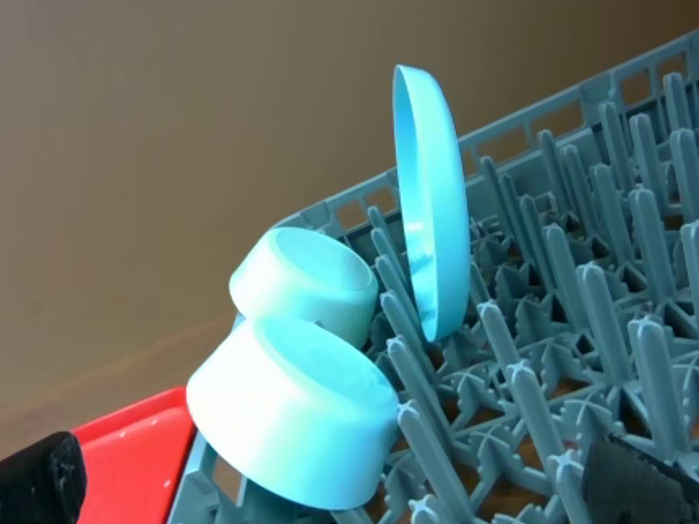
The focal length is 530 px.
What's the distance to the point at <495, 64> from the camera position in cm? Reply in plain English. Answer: The camera sees the point at <495, 64> at a depth of 55.7 centimeters.
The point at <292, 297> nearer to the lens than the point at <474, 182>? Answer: Yes.
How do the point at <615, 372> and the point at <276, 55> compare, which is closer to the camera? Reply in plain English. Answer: Of the point at <615, 372> and the point at <276, 55>, the camera is closer to the point at <615, 372>.
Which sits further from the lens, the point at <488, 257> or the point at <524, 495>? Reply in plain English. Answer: Of the point at <524, 495> and the point at <488, 257>, the more distant from the viewpoint is the point at <488, 257>.
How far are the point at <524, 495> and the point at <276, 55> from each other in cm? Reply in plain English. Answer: A straight line from the point at <524, 495> to the point at <276, 55> would be 45.9 centimeters long.
